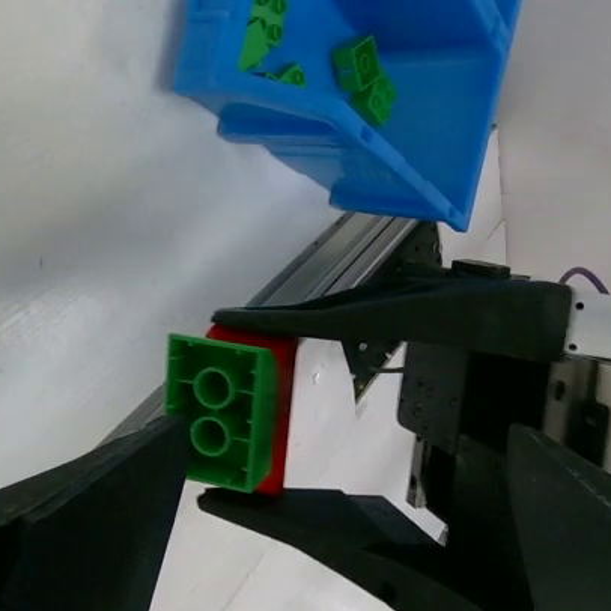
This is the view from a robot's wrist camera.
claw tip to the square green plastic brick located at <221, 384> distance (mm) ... 58
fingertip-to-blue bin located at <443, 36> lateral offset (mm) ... right: 62
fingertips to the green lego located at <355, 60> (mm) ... 397
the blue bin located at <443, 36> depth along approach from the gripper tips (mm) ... 408
